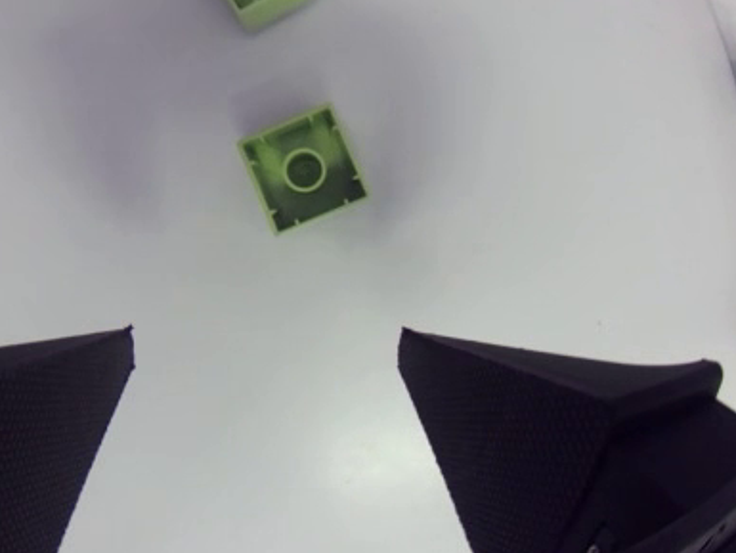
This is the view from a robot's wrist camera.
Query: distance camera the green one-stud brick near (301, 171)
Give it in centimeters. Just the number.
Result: 13.1
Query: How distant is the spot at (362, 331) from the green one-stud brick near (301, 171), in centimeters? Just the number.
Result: 6.3
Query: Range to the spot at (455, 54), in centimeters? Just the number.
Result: 14.6
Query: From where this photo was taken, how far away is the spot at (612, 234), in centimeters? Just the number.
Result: 16.6
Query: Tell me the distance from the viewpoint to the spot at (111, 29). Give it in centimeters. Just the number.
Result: 12.8
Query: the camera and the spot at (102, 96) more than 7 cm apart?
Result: Yep
